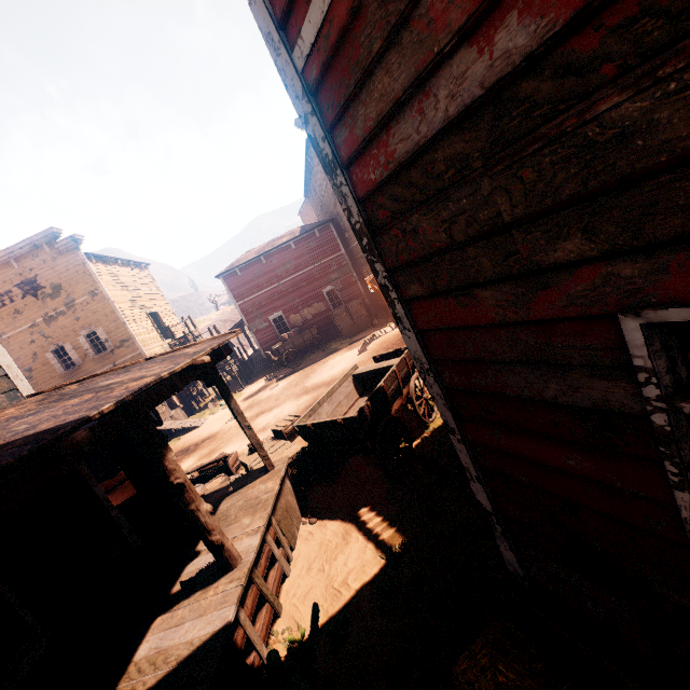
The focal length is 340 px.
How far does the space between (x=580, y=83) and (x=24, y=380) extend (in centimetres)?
662

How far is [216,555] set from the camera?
4586mm

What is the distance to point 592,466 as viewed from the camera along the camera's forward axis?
1.63 meters

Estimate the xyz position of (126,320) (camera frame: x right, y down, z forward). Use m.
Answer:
(-12.85, -1.43, 20.31)

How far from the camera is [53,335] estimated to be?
64.8 ft

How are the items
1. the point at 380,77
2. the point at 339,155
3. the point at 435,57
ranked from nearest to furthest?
the point at 435,57 < the point at 380,77 < the point at 339,155

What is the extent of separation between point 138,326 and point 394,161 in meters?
23.6

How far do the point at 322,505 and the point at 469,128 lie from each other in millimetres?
6856

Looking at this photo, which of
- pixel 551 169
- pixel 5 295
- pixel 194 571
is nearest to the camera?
pixel 551 169

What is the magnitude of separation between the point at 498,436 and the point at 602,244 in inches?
51.8

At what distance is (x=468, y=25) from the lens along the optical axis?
1136 mm

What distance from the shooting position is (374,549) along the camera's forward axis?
5203mm

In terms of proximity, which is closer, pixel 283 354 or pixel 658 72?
pixel 658 72

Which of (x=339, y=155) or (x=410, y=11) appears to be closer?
(x=410, y=11)

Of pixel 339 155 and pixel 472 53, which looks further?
pixel 339 155

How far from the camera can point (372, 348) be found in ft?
54.2

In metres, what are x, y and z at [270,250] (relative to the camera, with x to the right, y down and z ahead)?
(-4.82, -6.06, 22.17)

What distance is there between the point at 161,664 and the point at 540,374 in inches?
192

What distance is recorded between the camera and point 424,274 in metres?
1.93

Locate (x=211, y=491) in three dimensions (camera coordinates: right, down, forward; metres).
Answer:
(-2.82, 3.09, 7.31)

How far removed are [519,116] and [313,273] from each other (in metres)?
22.3

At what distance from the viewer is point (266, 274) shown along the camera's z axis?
74.1ft

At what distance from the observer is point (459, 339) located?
1959 mm
